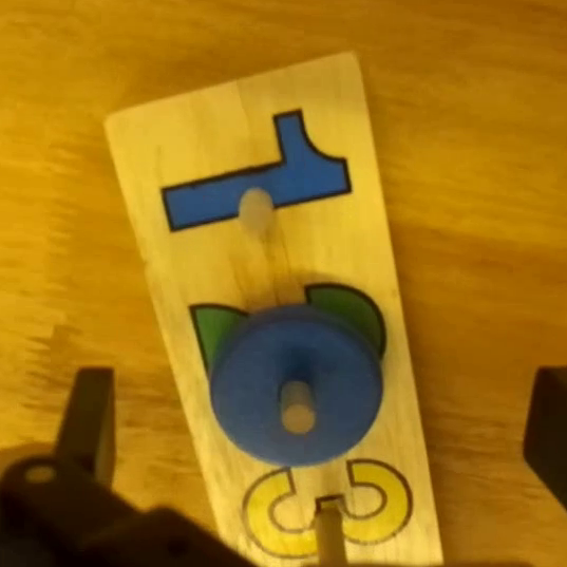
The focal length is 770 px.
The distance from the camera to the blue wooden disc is 171 millimetres.
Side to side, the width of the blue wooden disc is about 39 millimetres.
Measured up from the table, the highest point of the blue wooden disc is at 17 millimetres.
